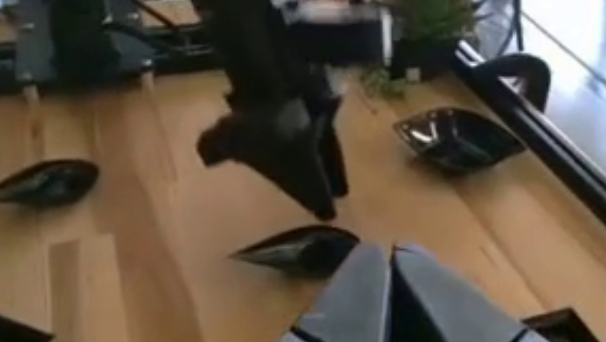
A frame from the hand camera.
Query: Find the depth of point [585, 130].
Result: 2295 mm
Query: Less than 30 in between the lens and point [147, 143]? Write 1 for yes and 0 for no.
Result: 1
